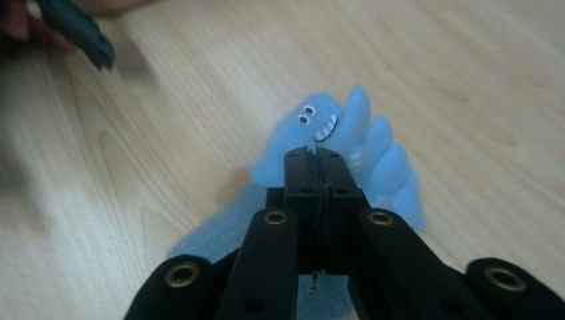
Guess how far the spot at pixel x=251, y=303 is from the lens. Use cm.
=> 4.9cm
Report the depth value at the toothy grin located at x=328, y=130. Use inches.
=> 7.1in
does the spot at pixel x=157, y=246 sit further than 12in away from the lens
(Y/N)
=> N
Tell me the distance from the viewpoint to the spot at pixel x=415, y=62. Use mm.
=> 223mm
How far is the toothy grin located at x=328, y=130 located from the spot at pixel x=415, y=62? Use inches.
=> 4.0in
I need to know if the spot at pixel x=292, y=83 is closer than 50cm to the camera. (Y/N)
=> Y
